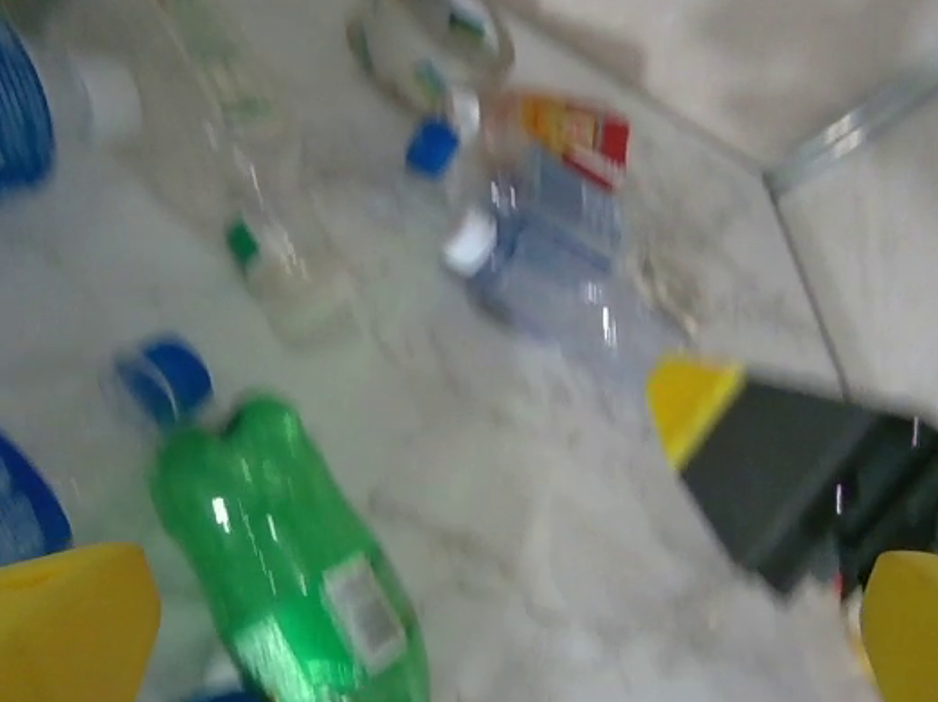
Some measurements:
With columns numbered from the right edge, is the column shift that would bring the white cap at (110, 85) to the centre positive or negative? negative
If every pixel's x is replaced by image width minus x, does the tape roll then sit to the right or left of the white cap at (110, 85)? left
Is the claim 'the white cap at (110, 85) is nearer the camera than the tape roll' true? yes
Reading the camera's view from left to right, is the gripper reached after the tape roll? yes
